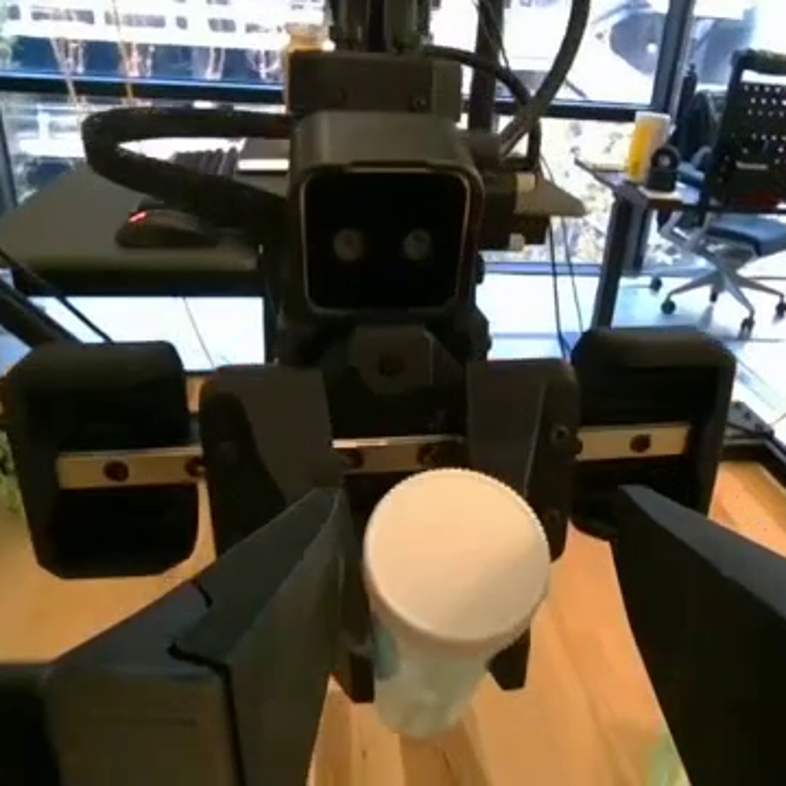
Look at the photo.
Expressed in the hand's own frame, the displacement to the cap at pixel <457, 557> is 0.6 centimeters left, 0.2 centimeters down and 0.9 centimeters back.
